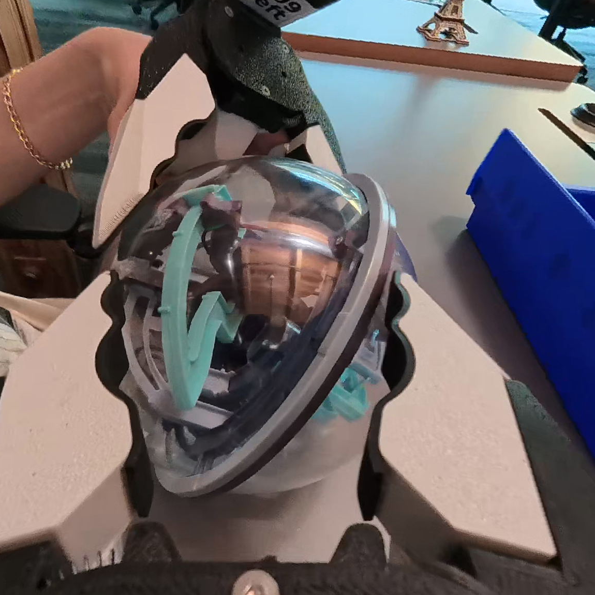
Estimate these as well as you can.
Is the camera closer to point [303, 337] than to point [464, 379]? Answer yes or no. Answer: No.
How far is point [192, 320] away from point [464, 379], in centimeters? Leave out the unit. Answer: 8.2
I want the one farther from the camera, point [192, 320] or point [418, 267]. Answer: point [418, 267]
What's the length of the vector from point [72, 385] to point [418, 267], in centimeters? Leave out the unit. Answer: 35.4
What's the camera depth reading for point [106, 381], in centimeters? Leave out the unit. Answer: 8.7
Point [501, 192] is how far from the camera, in centimeters? Leave out the unit. Answer: 39.2
Estimate how far from the lens point [72, 385] is. (in centimeters) Leave out the unit. Answer: 7.9
